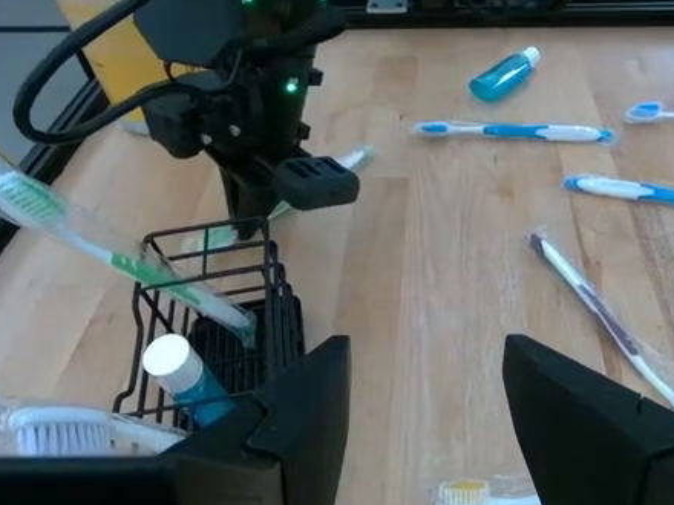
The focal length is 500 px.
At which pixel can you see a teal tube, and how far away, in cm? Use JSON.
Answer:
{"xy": [187, 377], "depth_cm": 24.6}

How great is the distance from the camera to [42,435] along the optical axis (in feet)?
0.428

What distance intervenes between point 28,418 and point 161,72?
42.6cm

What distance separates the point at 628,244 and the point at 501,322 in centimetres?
13.0

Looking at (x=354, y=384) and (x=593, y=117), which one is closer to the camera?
(x=354, y=384)

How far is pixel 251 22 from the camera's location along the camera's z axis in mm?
261

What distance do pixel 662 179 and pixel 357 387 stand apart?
0.325 m

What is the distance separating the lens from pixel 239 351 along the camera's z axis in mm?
350

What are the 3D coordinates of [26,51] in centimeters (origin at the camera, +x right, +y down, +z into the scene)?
(-153.6, -100.2, 261.4)

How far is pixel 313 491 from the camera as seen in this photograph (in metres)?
0.073

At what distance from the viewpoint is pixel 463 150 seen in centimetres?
46.9

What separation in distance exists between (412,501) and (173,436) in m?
0.155

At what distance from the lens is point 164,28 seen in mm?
265

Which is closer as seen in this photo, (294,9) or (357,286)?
(294,9)

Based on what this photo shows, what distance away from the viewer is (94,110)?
565 mm

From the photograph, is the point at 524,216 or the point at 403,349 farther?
the point at 524,216

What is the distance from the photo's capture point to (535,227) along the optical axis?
1.302 feet

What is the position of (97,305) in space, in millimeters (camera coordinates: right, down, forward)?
(-185, 41, 400)
